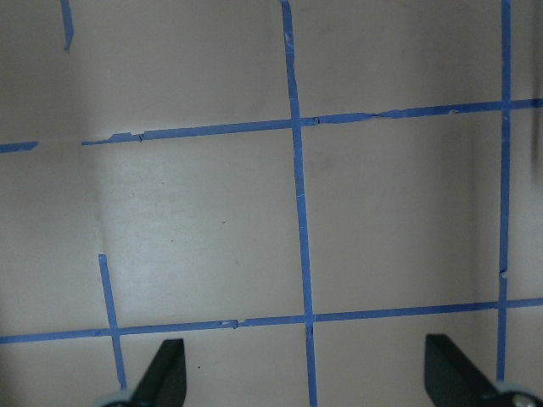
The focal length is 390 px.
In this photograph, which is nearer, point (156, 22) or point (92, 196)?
point (156, 22)

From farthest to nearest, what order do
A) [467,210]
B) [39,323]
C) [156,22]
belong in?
[39,323] → [467,210] → [156,22]

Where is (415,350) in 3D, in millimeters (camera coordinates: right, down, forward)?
(178, 184, 494)

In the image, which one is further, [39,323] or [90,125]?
[39,323]

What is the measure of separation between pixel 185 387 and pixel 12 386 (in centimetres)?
51.0

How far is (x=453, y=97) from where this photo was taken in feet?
1.446

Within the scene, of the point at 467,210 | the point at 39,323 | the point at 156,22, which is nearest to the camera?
the point at 156,22

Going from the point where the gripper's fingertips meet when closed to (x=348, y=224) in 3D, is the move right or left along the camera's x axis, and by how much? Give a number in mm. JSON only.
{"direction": "right", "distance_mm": 77}

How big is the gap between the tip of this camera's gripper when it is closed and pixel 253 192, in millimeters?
314

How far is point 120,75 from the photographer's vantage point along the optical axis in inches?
17.49

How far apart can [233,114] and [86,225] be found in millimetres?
223

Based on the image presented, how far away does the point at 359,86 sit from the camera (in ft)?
1.447

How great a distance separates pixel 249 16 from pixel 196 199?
0.213 meters

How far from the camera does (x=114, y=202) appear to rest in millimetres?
469

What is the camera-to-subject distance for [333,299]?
484 millimetres

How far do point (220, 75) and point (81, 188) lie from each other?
212 mm

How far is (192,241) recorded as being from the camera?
0.475 metres

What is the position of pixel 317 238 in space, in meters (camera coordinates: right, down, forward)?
(0.053, 0.042, 0.471)

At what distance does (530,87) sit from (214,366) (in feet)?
1.638

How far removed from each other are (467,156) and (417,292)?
0.565 feet

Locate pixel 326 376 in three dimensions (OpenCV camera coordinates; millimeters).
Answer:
(67, 221, 502)

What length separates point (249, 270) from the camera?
0.480m

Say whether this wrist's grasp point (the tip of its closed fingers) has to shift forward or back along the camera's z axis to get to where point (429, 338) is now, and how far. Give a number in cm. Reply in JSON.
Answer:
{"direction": "back", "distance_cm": 1.9}

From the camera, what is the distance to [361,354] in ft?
1.627

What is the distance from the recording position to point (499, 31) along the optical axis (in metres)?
0.428

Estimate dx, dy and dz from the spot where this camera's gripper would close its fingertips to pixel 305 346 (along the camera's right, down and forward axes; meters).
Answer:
(0.028, 0.122, 0.335)

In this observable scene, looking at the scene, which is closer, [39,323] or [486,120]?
[486,120]
